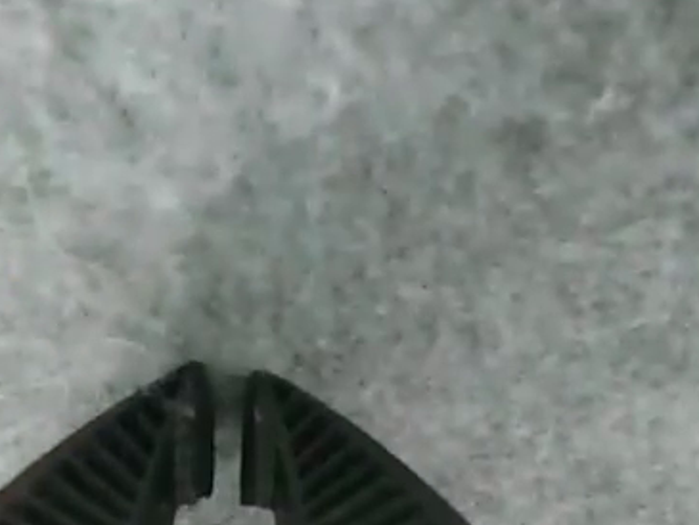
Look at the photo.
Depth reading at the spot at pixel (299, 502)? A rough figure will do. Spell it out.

ten centimetres

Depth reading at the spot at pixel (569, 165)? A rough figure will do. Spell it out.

eleven centimetres

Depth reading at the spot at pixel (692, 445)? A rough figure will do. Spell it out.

thirteen centimetres

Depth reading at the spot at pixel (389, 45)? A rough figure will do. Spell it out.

ten centimetres

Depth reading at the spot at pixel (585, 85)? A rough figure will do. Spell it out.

eleven centimetres

